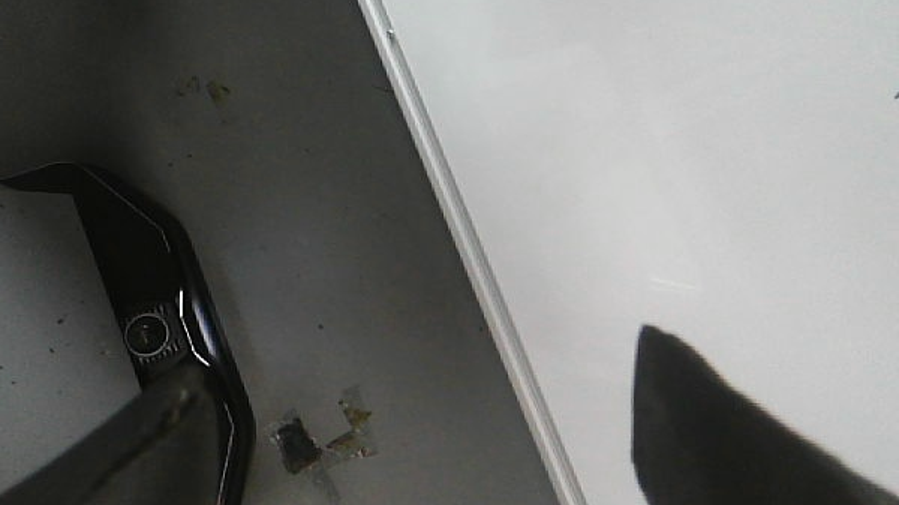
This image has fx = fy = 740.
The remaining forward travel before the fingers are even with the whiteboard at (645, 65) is 23.6 centimeters.
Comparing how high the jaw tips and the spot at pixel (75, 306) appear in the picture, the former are lower.
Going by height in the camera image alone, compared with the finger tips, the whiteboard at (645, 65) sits higher.
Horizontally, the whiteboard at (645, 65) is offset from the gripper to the right.
